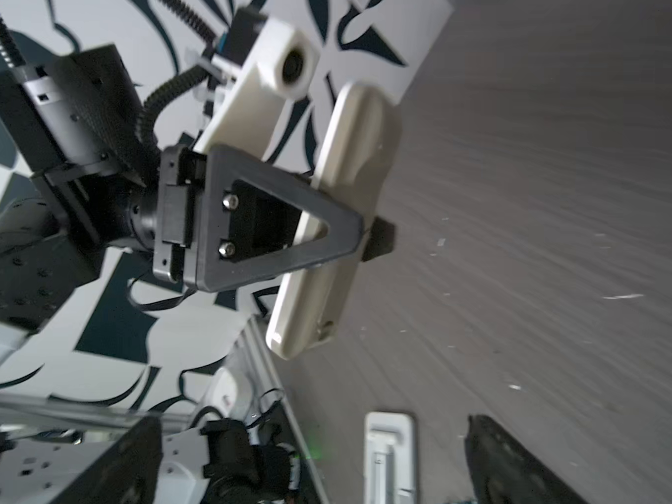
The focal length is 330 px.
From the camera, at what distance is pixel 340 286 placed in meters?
0.170

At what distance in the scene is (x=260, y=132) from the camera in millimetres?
188

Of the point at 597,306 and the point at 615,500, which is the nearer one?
the point at 615,500

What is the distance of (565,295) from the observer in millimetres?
331

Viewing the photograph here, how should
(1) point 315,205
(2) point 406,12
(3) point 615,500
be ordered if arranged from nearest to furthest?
(1) point 315,205
(3) point 615,500
(2) point 406,12

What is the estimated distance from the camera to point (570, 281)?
33.2 cm

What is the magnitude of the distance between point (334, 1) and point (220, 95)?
0.503 m

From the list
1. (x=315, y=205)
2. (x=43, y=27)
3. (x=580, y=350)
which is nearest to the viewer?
(x=315, y=205)

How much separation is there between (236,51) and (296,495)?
0.513 meters

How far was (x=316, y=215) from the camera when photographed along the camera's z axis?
0.142 m

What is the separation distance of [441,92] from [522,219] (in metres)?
0.268

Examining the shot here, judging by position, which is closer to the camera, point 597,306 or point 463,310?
point 597,306

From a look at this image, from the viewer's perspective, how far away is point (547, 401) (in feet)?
1.027

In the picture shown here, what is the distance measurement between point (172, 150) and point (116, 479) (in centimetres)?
13.0

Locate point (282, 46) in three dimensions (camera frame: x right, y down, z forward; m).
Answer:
(-0.029, -0.100, 0.168)

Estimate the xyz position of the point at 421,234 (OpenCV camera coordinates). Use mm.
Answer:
(119, -23, 479)

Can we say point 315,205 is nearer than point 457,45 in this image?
Yes

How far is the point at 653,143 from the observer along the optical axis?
1.057 ft

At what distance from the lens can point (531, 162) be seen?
0.399m

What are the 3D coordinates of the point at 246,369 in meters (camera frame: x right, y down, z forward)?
(-0.189, 0.229, 0.689)

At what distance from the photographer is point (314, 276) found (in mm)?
158

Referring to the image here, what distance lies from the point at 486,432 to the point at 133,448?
86 mm

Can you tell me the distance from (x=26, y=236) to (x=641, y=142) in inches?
19.85
